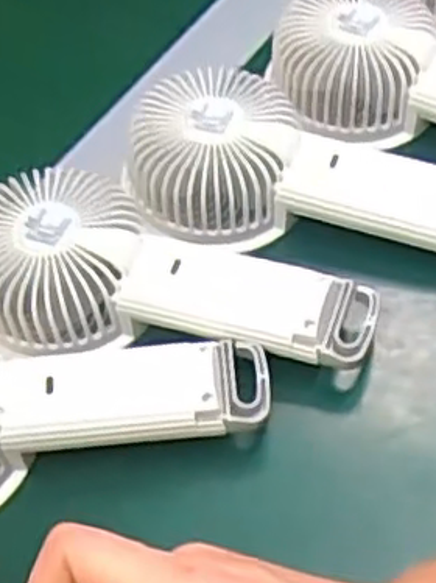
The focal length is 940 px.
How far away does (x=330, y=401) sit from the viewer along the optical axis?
39.2 centimetres

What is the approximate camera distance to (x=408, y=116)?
461 millimetres

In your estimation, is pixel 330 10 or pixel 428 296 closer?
pixel 428 296

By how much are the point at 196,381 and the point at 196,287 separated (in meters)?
0.044

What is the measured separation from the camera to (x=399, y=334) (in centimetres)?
40.3

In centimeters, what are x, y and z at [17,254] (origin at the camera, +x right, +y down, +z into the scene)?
(-8.2, -1.4, 39.7)

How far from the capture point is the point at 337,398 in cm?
39.2

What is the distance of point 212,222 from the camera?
1.409ft

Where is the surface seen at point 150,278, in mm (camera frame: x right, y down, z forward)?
(-27, -5, 392)

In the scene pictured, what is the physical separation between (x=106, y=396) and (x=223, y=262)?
7.8cm

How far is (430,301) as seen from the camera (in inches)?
16.32

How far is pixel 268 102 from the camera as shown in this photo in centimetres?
44.8

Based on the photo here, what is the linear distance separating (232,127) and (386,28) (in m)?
0.094

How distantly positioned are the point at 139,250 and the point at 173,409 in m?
0.073

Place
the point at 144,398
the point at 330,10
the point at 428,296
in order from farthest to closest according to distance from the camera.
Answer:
1. the point at 330,10
2. the point at 428,296
3. the point at 144,398

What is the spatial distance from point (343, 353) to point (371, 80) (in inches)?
5.91

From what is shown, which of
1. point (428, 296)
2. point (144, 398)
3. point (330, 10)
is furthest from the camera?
point (330, 10)

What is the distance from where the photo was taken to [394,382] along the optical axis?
39.5 cm

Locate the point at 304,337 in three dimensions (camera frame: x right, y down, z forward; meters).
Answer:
(0.035, 0.018, 0.376)

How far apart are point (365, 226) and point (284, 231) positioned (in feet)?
0.127

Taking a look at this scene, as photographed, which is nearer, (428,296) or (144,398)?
(144,398)

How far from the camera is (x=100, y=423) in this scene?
36.0 cm
